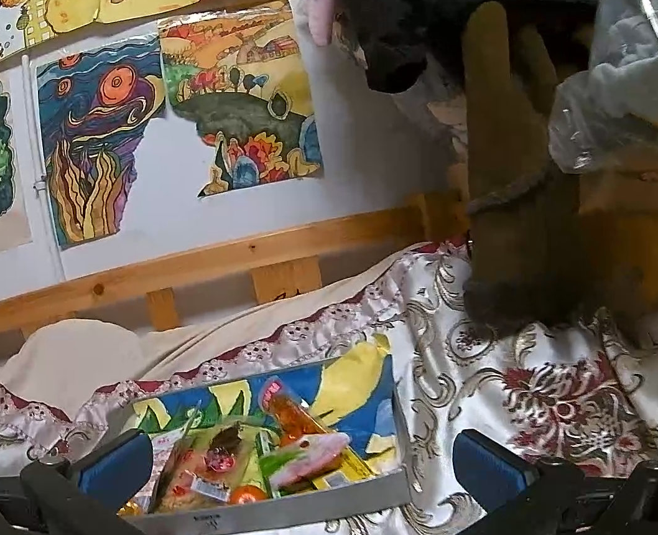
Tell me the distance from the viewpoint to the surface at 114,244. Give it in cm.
81.1
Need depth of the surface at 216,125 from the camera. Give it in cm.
82.5
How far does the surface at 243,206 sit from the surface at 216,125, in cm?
16.3
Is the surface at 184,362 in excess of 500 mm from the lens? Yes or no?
Yes
